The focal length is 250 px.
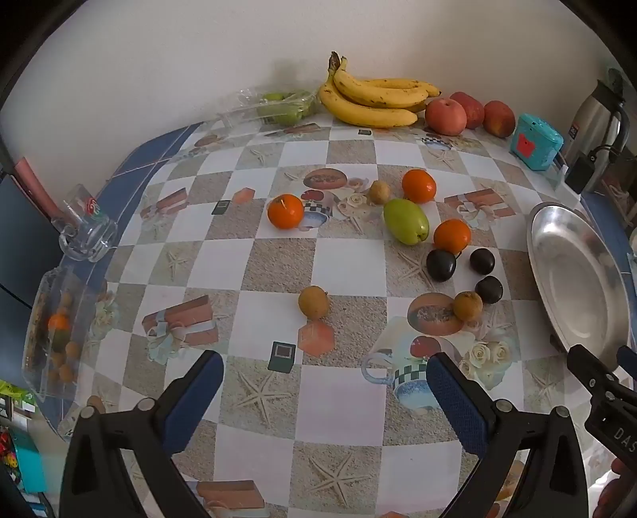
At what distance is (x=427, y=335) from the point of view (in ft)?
0.607

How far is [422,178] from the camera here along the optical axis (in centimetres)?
22.8

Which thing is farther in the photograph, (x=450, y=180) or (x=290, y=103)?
(x=290, y=103)

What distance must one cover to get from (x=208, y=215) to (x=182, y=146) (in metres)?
0.280

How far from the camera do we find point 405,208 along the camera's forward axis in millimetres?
206

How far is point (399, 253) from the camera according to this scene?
22.6 cm

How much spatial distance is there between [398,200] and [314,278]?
0.356 feet

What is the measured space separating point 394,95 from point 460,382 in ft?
1.316

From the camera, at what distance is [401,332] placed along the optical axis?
18.9 centimetres

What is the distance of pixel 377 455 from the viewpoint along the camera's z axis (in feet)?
0.476

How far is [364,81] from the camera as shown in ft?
1.040

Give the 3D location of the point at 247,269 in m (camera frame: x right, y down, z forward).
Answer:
(-0.073, -0.010, 0.232)

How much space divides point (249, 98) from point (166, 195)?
0.284 metres

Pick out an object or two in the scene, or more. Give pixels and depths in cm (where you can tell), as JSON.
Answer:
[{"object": "patterned tablecloth", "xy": [350, 411], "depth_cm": 16.4}, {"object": "bananas", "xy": [374, 100], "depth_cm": 30.3}, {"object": "green mango", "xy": [406, 221], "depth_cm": 20.3}, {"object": "clear container", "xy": [56, 335]}, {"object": "glass mug", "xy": [86, 231]}, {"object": "small brown fruit", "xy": [313, 302], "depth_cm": 18.7}]

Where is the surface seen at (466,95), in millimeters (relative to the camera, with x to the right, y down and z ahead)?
(276, -355, 304)

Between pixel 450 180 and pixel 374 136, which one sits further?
pixel 374 136

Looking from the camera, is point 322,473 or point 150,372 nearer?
point 322,473

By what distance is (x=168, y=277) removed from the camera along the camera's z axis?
0.239 metres
